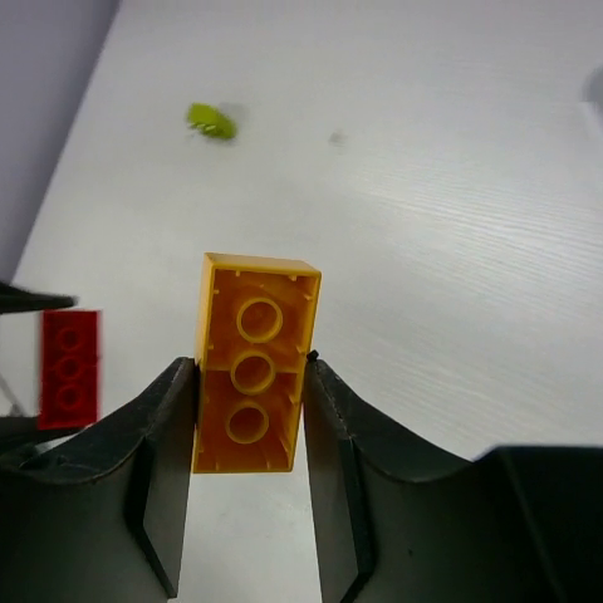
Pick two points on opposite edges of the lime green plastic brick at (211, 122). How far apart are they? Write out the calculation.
Actual span ≈ 5.4 cm
Endpoints: (188, 111), (235, 134)
Span in pixels = √((235 − 188)² + (134 − 111)²) = 52 px
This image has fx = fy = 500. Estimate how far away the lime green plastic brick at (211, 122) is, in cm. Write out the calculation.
Distance = focal length × actual span ÷ span in pixels = 500 × 5.4 ÷ 52 = 51.9 cm
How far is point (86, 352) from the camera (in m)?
0.274
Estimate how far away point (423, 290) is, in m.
0.348
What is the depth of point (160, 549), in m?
0.086
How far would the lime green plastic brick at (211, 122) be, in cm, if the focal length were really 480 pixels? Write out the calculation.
Distance = focal length × actual span ÷ span in pixels = 480 × 5.4 ÷ 52 = 49.8 cm
